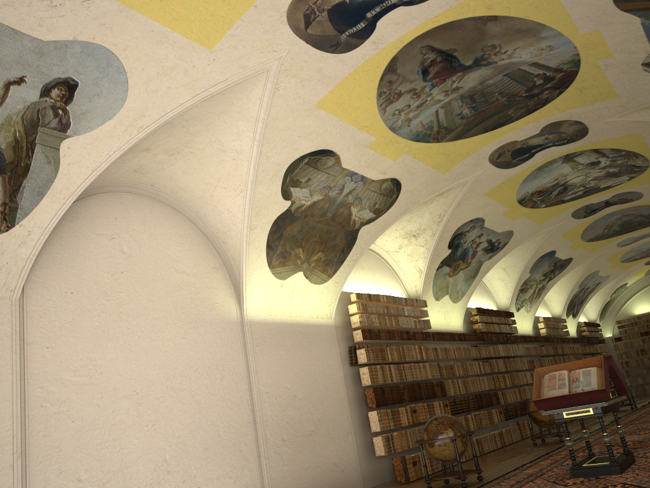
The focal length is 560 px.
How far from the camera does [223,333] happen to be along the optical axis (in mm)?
11570

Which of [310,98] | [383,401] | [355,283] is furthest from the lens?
[355,283]

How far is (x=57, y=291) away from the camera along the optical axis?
907cm

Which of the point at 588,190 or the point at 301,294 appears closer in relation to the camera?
the point at 301,294

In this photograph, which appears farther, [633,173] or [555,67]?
[633,173]

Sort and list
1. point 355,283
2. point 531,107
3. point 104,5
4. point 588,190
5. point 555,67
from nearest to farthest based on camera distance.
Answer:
1. point 104,5
2. point 555,67
3. point 531,107
4. point 355,283
5. point 588,190

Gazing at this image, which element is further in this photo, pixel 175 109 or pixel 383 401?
pixel 383 401

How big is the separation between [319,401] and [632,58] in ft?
31.2

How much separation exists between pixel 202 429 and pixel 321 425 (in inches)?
134

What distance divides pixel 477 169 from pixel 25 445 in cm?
1185

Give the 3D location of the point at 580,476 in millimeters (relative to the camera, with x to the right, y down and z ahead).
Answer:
(4420, 3830, 9737)

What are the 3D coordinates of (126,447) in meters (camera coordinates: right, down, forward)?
(-3.23, 3.12, 9.16)

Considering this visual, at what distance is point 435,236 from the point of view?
55.8 feet

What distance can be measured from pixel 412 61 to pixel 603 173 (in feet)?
33.2

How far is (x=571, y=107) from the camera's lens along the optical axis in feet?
41.3

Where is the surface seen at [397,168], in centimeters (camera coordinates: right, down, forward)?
(171, -205, 1327)

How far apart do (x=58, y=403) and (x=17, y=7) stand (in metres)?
5.51

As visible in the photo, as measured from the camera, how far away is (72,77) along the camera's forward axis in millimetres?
7719

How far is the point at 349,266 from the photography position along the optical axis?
48.3ft

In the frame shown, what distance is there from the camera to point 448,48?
9.86m

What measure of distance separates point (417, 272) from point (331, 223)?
216 inches

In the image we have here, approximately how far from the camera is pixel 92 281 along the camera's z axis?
9.61 meters

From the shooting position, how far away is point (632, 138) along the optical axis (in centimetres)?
1446
